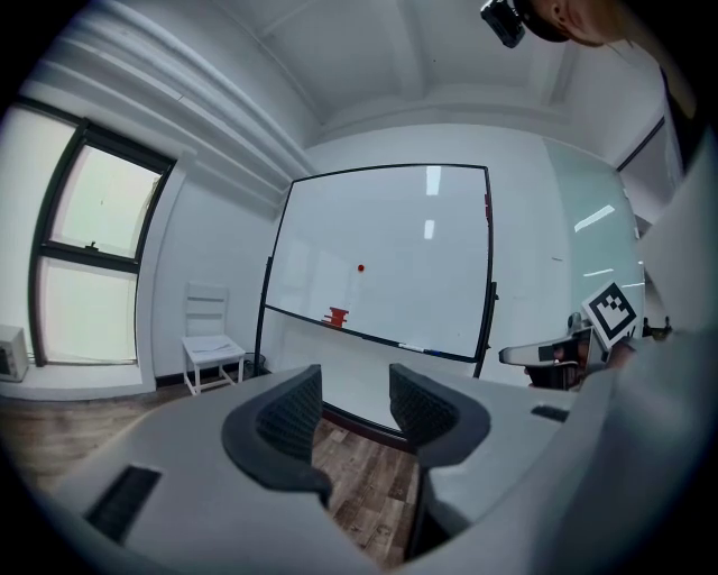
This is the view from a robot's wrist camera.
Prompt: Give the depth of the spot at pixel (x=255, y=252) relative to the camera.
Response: ~1.478 meters.

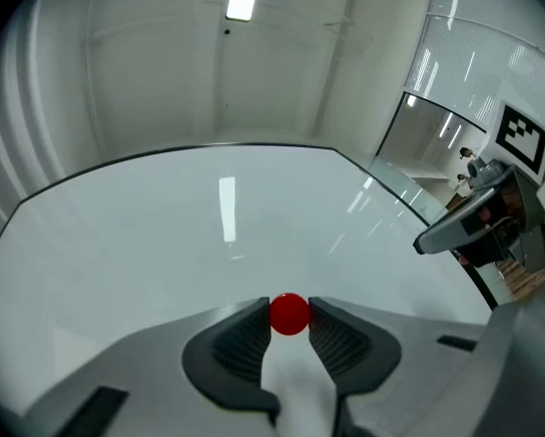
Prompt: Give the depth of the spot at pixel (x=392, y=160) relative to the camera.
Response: ~1.826 meters.

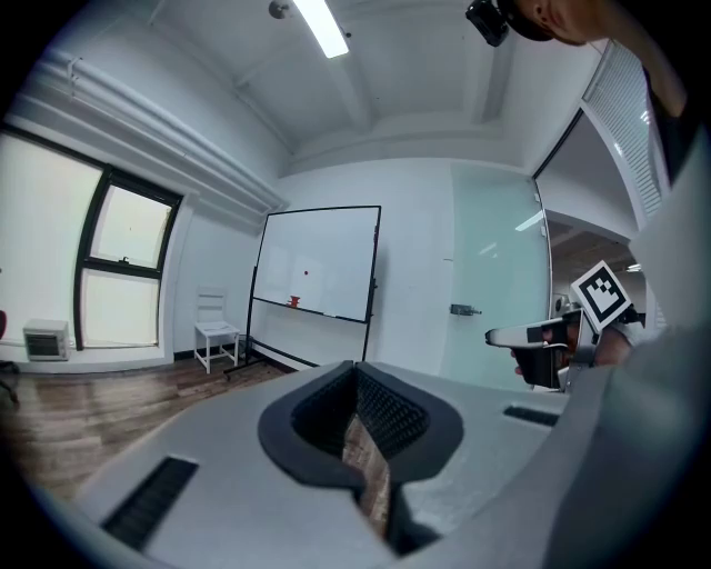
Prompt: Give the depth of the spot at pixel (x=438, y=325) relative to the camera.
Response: ~1.306 meters.

